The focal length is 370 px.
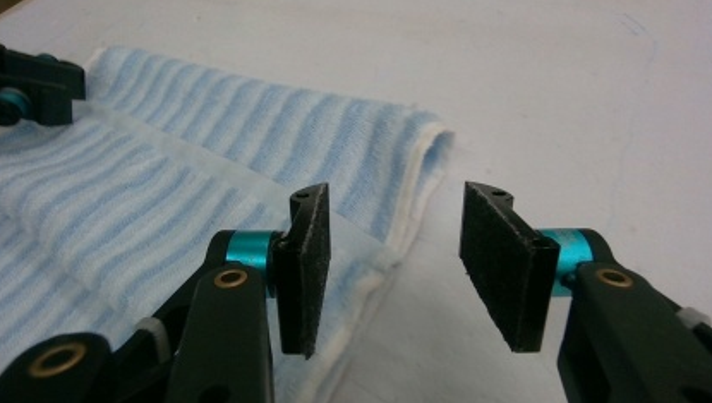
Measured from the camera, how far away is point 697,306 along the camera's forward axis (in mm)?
119

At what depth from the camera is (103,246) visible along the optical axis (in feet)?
0.581

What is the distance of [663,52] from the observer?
0.600ft

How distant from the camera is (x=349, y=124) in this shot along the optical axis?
184mm

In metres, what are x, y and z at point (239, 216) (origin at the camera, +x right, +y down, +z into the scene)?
(-0.056, 0.007, 0.181)

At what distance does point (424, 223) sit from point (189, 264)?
0.105 m

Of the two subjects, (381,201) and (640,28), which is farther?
(640,28)

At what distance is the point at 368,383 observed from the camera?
0.413ft

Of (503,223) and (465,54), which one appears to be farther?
(465,54)

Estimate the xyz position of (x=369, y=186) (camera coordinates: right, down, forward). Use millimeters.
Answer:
(6, -7, 169)

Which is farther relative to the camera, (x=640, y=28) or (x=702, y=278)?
(x=640, y=28)

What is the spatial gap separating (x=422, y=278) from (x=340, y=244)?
0.038 m

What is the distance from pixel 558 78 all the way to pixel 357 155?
11.0 centimetres

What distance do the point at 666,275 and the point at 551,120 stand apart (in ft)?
0.263

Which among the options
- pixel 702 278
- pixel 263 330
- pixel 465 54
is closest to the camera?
pixel 263 330

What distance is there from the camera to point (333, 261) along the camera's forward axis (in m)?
0.154

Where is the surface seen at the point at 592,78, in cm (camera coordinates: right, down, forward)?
(11.7, -6.1, 18.3)

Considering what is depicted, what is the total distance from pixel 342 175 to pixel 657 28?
0.183 metres

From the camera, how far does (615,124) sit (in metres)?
0.164

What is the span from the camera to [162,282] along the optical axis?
0.533ft

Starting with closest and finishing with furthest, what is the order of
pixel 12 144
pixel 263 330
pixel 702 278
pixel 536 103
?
pixel 263 330
pixel 702 278
pixel 536 103
pixel 12 144

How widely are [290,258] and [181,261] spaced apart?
0.117 meters

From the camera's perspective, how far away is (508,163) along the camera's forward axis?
6.46 inches
